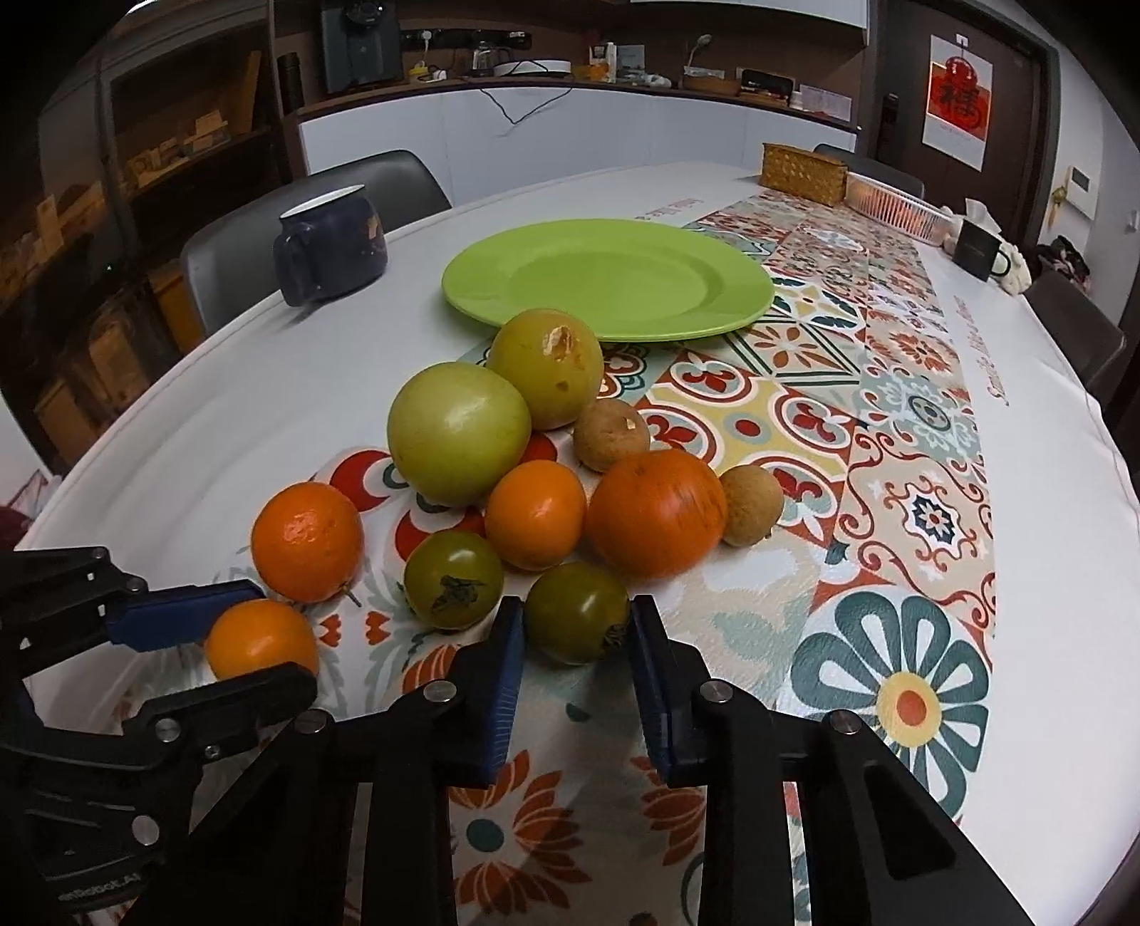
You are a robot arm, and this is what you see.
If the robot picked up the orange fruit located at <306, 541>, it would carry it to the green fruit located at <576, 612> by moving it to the right in the frame.
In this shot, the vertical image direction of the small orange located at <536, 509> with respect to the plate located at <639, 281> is down.
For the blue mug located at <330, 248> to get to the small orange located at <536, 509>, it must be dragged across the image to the right.
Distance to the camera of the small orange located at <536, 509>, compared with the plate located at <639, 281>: closer.
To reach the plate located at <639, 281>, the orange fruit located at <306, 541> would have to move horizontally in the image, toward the right.
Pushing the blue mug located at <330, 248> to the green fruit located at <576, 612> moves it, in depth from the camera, closer
